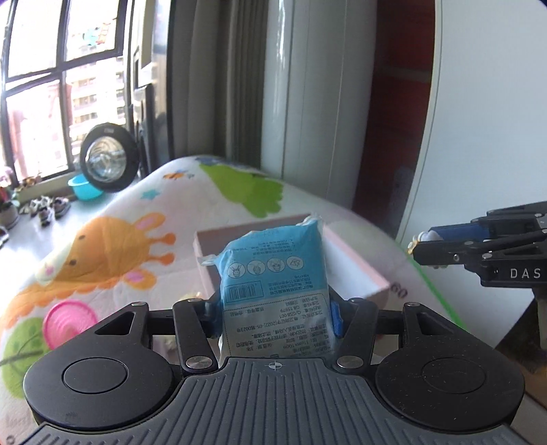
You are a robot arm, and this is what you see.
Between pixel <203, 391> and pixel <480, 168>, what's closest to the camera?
Pixel <203, 391>

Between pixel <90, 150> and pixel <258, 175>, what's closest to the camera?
Pixel <258, 175>

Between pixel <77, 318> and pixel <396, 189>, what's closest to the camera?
Pixel <77, 318>

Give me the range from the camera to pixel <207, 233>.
36.1 cm

